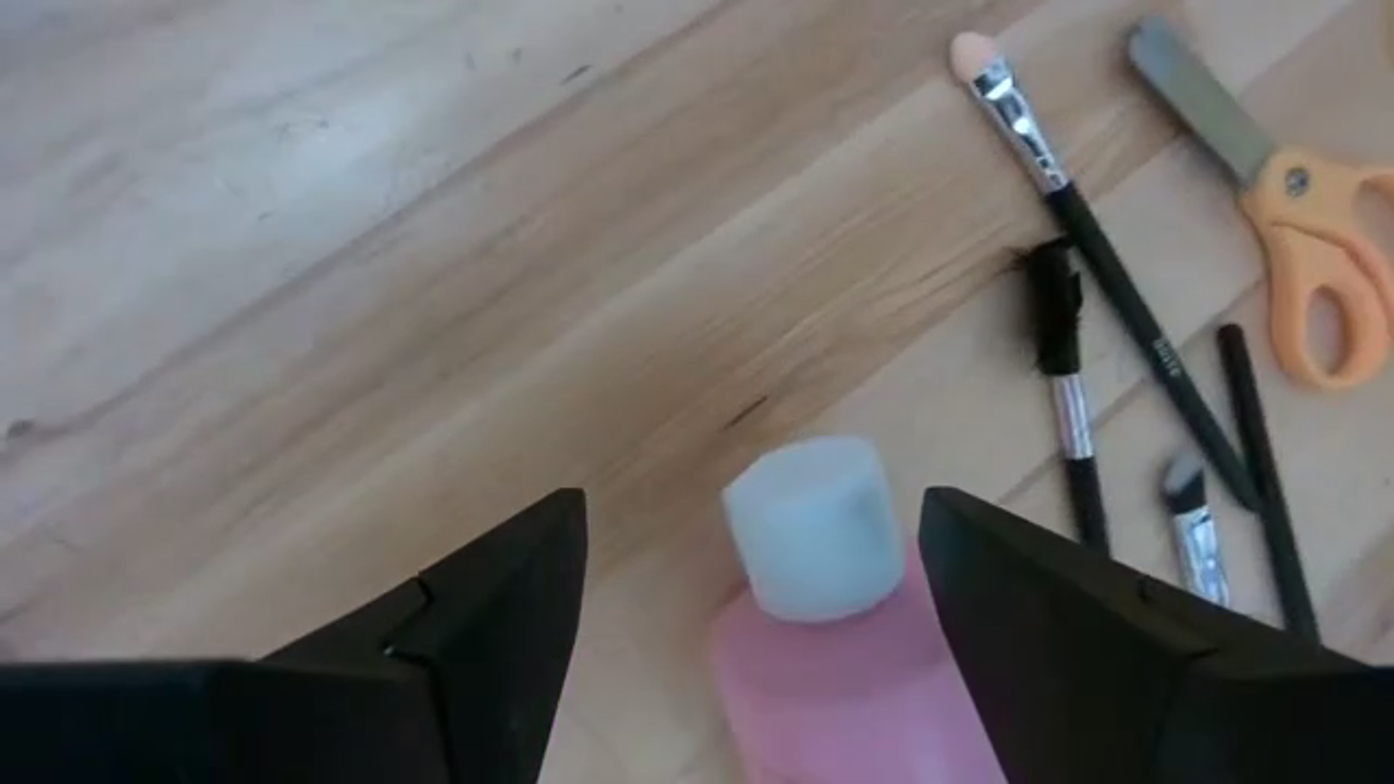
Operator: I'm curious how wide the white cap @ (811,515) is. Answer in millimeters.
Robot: 26 millimetres.
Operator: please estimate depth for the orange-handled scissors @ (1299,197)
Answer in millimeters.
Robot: 173 millimetres.
